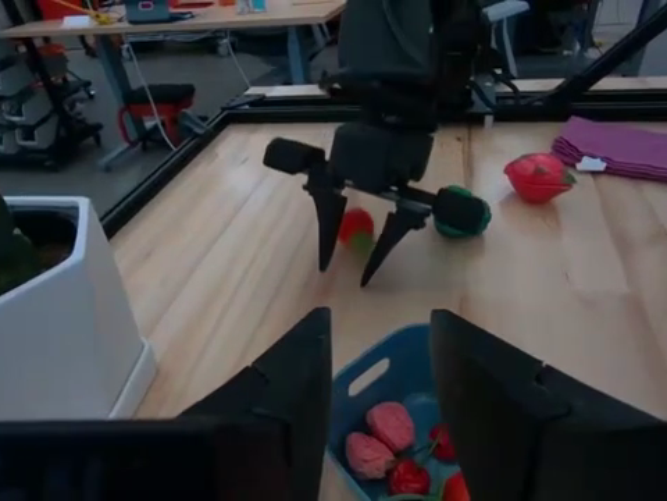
| TCP delta to the white hexagonal pot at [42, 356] (metres; positive means right and down and forward) | -0.175, 0.081, 0.114 |
| the red fruit at [410, 478] L/R of the fingertips | right |
| Vertical direction from the tool axis to the red fruit at [410, 478] in wrist view | down |
